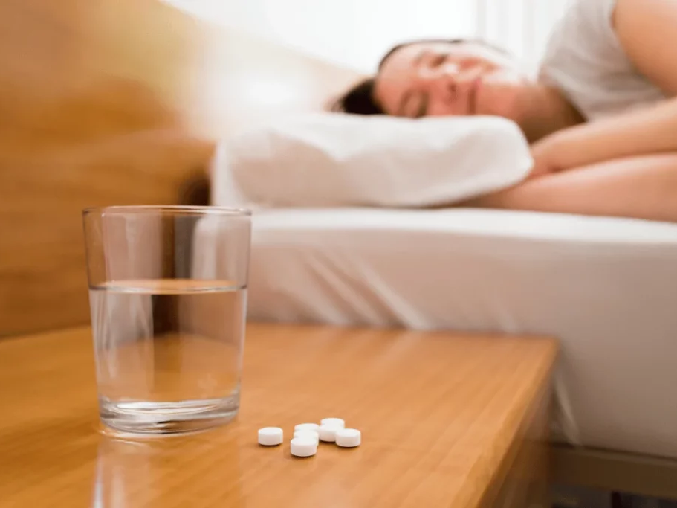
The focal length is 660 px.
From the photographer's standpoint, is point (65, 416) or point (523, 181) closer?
point (65, 416)

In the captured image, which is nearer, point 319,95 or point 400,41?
point 319,95

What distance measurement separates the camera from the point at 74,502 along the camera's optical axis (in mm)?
278

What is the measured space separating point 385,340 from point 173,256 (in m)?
0.36

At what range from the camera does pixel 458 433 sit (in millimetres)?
371

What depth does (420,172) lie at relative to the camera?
36.4 inches

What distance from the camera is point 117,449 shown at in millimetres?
346

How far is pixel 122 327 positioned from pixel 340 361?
0.25 metres

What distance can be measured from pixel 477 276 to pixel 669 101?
419 mm

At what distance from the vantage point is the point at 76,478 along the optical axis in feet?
1.00

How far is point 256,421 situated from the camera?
399 mm

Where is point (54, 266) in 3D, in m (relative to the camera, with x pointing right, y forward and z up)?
(-0.34, 0.79, -0.02)

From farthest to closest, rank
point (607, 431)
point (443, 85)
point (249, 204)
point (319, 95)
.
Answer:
point (319, 95) > point (443, 85) > point (249, 204) > point (607, 431)

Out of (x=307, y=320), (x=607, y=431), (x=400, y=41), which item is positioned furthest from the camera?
(x=400, y=41)

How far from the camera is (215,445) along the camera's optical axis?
352 millimetres

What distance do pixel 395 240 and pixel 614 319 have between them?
257 millimetres

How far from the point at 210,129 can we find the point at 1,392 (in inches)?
28.3

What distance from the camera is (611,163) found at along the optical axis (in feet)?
2.88

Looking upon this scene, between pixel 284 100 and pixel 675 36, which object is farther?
pixel 284 100

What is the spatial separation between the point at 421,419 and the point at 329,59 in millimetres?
1467

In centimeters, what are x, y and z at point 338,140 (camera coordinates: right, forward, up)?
(0, 96, 17)

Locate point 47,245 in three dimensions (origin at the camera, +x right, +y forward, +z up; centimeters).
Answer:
(-34, 77, 1)

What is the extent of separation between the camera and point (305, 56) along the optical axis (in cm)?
153
